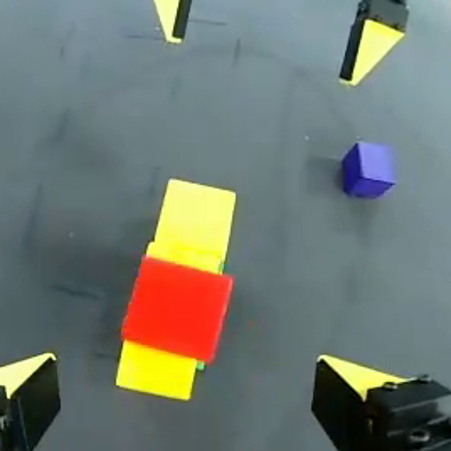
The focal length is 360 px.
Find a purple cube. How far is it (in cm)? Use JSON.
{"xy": [367, 164], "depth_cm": 22.7}
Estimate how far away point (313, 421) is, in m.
0.206
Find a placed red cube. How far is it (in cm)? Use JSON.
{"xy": [177, 308], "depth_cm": 11.4}
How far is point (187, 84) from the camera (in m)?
0.278
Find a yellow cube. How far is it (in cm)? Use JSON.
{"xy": [147, 371], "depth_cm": 13.4}
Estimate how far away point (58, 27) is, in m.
0.299
